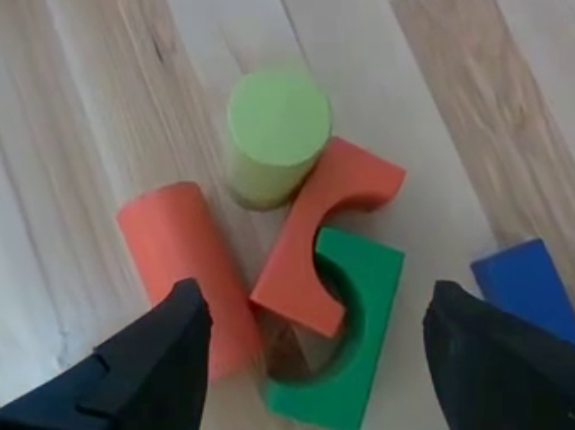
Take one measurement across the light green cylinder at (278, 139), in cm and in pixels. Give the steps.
Actual span: about 2.7 cm
Edge pixels: (230, 139), (329, 139)
Span in pixels = 329 - 230 = 99 px
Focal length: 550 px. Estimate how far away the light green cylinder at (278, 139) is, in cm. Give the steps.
Depth = focal length * actual span / span in pixels = 550 * 2.7 / 99 = 15.0 cm
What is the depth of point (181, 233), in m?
0.17
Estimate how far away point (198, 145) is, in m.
0.21
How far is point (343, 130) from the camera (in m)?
0.21
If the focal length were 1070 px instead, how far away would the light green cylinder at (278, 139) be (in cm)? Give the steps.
Depth = focal length * actual span / span in pixels = 1070 * 2.7 / 99 = 29.2 cm
